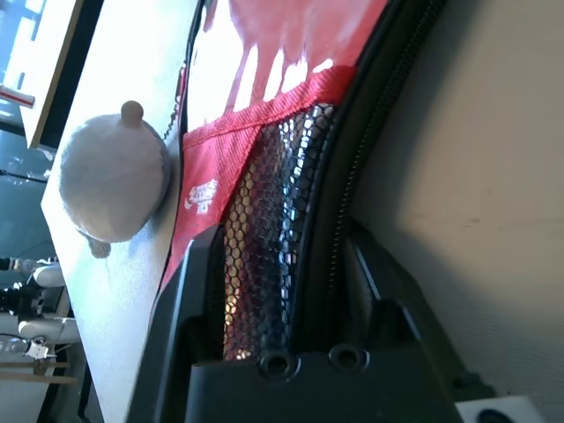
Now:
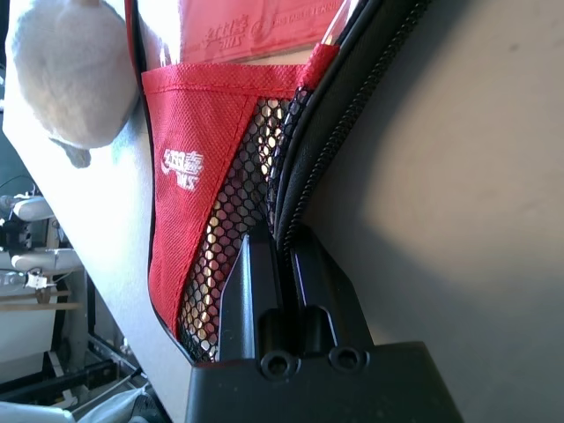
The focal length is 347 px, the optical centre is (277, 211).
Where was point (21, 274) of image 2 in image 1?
[24, 341]
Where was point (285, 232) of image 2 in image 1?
moved
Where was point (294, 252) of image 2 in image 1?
on the gripper
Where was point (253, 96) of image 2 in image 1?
moved
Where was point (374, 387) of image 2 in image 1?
on the gripper
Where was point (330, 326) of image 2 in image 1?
on the gripper
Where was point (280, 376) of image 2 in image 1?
on the gripper
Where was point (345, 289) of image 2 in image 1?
on the gripper
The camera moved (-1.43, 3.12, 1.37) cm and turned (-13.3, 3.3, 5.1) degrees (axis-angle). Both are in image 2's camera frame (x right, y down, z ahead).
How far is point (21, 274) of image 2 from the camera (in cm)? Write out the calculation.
Match in image 1: (24, 341)
Lens distortion: small
With the camera's turn undone = (24, 341) rotated by (13.3, -3.3, -5.1) degrees = (19, 280)
Disparity in y = 280 - 274 = 6 px, too small to triangulate
Estimated depth ≈ 121.9 cm
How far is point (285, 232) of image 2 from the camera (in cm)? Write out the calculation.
Match in image 1: it moved, so can't triangulate
Estimated depth ≈ 11.0 cm
